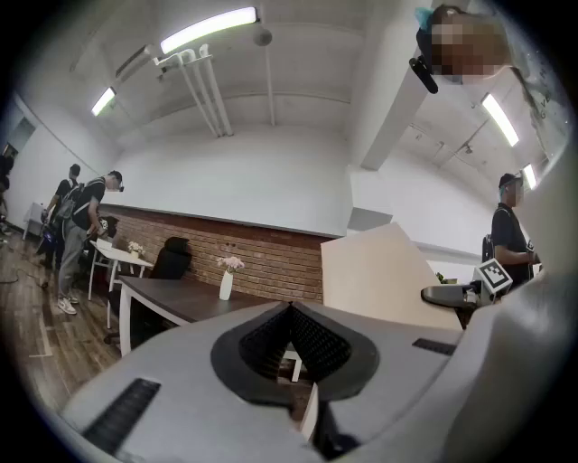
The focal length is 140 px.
**Question:** I want the one farther from the camera, the spot at pixel x=342, y=165 or the spot at pixel x=322, y=221.
**Answer:** The farther one is the spot at pixel x=342, y=165.

**Question:** Please tell me the depth of the spot at pixel x=286, y=160 as seen from the camera.
**Answer:** I'd say 5.2 ft.

**Question:** Looking at this photo, what's the depth of the spot at pixel x=196, y=192?
**Answer:** Around 4.7 ft.

**Question:** Looking at this photo, is the spot at pixel x=308, y=174 or the spot at pixel x=359, y=207 farther from where the picture was taken?
**Answer:** That's the spot at pixel x=308, y=174.

**Question:** How far away does the spot at pixel x=394, y=193 sit from the point where this was shot?
**Answer:** Approximately 4.7 ft.

